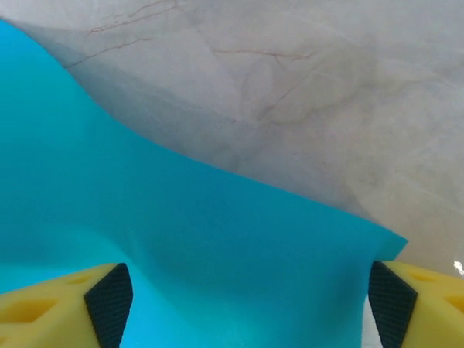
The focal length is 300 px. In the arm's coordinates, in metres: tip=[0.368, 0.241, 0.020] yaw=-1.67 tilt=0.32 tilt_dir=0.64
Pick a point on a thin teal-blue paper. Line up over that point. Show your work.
Thin teal-blue paper: pixel (241, 262)
Where the gripper would land: (252, 267)
Gap right in the image ≈ -0.004 m
Gap up in the image ≈ 0.002 m
Image right, in the arm's axes = (cos(yaw), sin(yaw)) = (cos(-1.67), sin(-1.67)) = (-0.099, -0.995)
Image up, in the arm's axes = (-sin(yaw), cos(yaw)) = (0.995, -0.099)
Move = gap right × image right + gap up × image up = -0.004 × (-0.099, -0.995) + 0.002 × (0.995, -0.099) = (0.002, 0.004) m
New position = tip + move = (0.368, 0.241) + (0.002, 0.004) = (0.370, 0.245) m
Length of the move = √(0.002² + 0.004²) = 0.004 m
Already lined up (within 0.02 m)? 0.004 < 0.02, so yes
